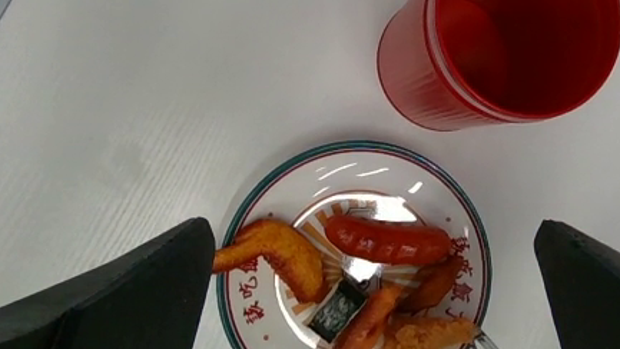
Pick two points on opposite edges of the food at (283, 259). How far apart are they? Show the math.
Actual span: about 6.4 cm
Edge pixels: (233, 242), (321, 272)
Span in pixels = sqrt((321 - 233)^2 + (272 - 242)^2) = 93 px
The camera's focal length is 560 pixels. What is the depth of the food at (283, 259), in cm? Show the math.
Distance = focal length * actual span / span in pixels = 560 * 6.4 / 93 = 38.5 cm
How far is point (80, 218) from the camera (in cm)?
38.3
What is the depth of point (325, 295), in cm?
40.2
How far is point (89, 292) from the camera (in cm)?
9.3
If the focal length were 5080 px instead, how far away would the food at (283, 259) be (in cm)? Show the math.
Distance = focal length * actual span / span in pixels = 5080 * 6.4 / 93 = 349.6 cm
